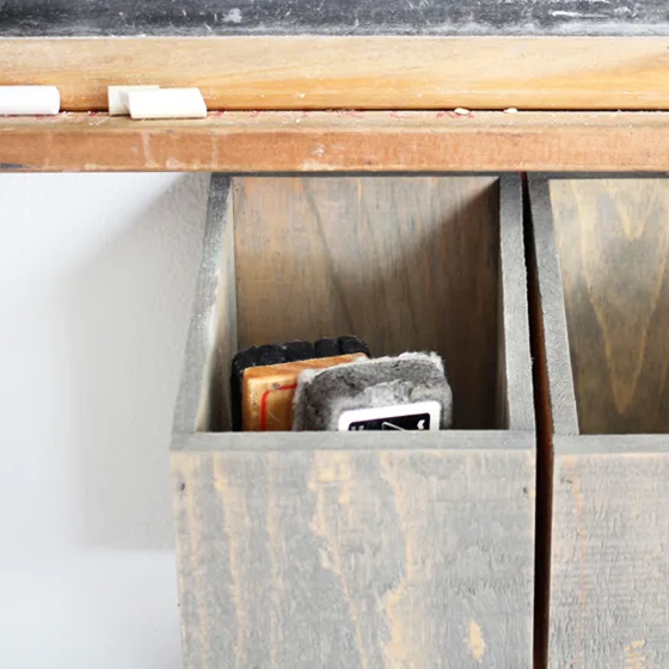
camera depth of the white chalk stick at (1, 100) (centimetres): 71.9
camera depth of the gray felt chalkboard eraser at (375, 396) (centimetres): 66.8
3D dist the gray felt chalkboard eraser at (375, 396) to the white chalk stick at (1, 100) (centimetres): 18.6
